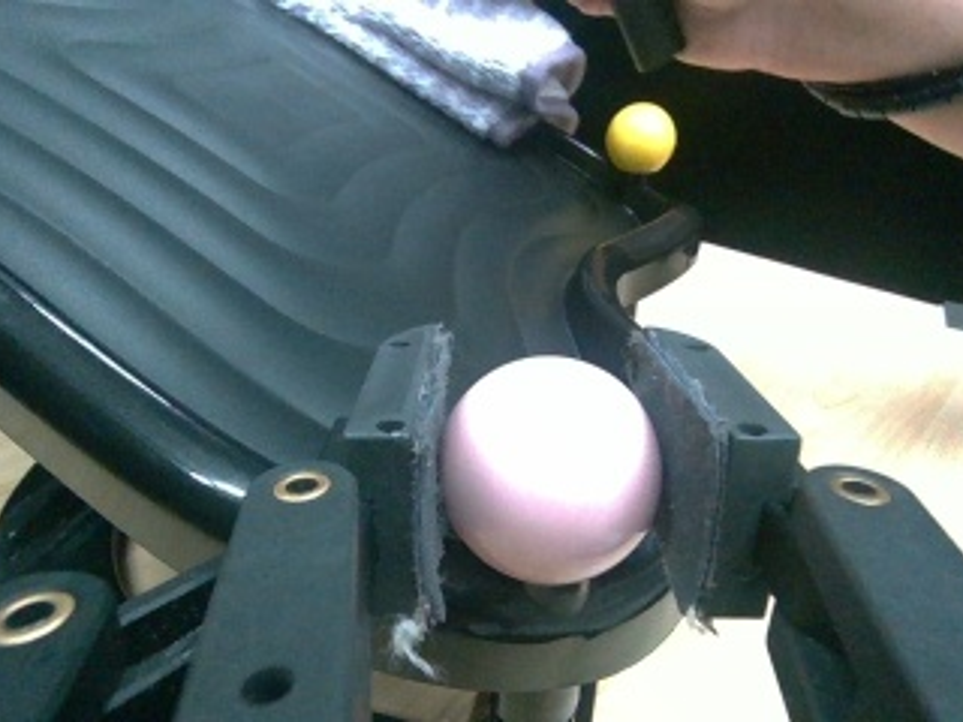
Would the gripper, opening to 0.02 m, be wide enough for the pink ball?
1) No
2) Yes
=> 1
i want the cloth near 483,55 where the pink ball near 549,446 is. how far left/right, up/down and forward/back in camera terms?
1) right 0.008 m / down 0.146 m / back 0.196 m
2) right 0.008 m / up 0.146 m / back 0.196 m
=> 1
